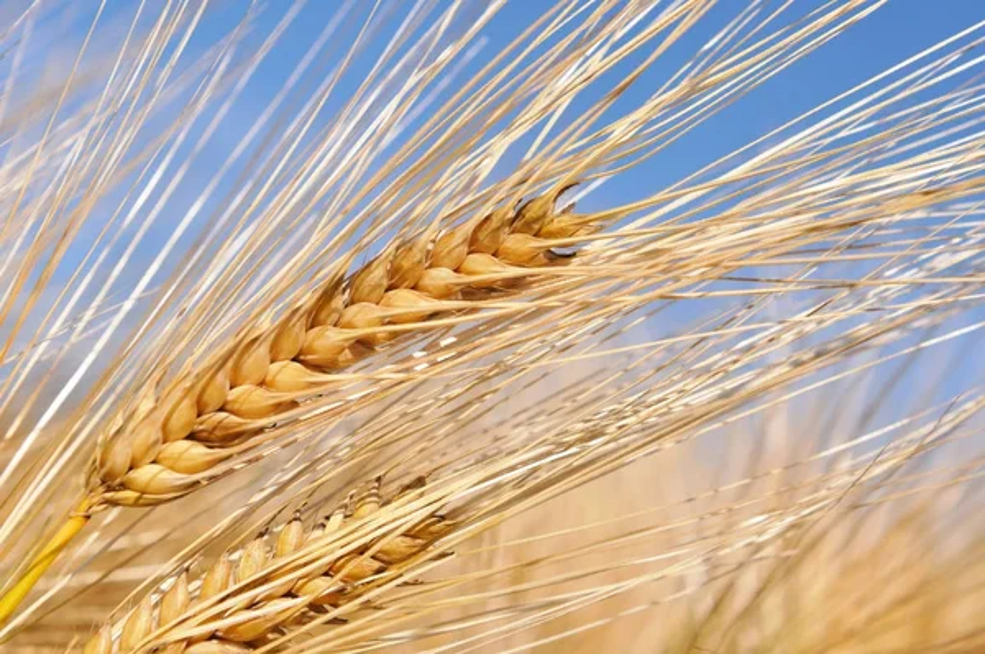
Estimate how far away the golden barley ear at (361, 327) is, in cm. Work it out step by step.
Edges: (94, 491), (572, 204)
True size ~ 7.9 cm
Size in the image = sqrt((572 - 94)**2 + (491 - 204)**2) = 558 px
Focal length ~ 1940 px
Depth = focal length * true size / size in the image = 1940 * 7.9 / 558 = 27.5 cm
